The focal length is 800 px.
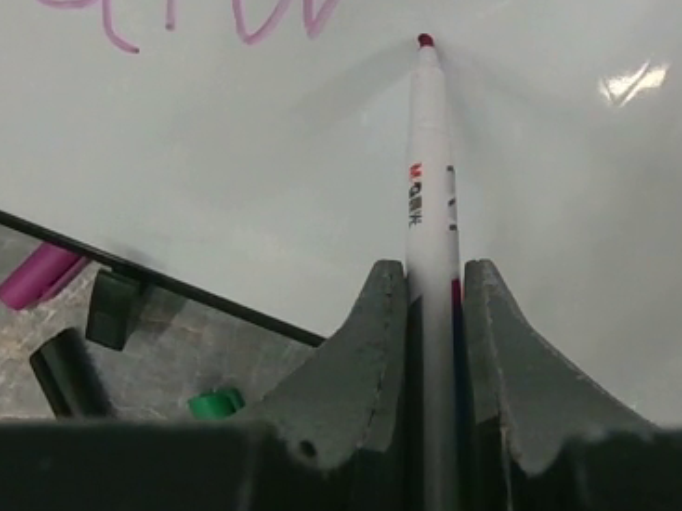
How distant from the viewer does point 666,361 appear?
233 millimetres

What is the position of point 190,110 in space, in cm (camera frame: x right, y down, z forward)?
(-4.0, -4.0, 22.2)

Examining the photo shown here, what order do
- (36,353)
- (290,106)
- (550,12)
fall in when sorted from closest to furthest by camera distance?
(550,12)
(290,106)
(36,353)

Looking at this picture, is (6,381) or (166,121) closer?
(166,121)

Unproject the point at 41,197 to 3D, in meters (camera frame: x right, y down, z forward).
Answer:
(-0.092, -0.019, 0.264)

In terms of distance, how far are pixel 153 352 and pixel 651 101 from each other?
194 millimetres

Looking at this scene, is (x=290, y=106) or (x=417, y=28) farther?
(x=290, y=106)

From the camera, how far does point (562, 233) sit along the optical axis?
212 mm

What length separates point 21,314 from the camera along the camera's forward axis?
0.976 ft

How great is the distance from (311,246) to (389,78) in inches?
2.58

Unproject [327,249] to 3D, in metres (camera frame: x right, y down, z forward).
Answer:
(-0.003, -0.002, 0.242)

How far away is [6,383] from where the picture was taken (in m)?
0.297

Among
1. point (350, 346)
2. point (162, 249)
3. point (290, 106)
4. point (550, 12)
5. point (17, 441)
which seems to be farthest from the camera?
point (162, 249)

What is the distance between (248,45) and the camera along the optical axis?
202mm

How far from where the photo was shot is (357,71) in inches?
7.80

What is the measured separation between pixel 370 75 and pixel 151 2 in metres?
0.057

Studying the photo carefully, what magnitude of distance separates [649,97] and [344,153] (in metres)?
0.081

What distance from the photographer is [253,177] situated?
232mm

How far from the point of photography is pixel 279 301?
265 mm

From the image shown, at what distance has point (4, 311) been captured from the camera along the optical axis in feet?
0.976

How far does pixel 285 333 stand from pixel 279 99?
9.5 centimetres

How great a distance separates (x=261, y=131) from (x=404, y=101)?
0.139ft
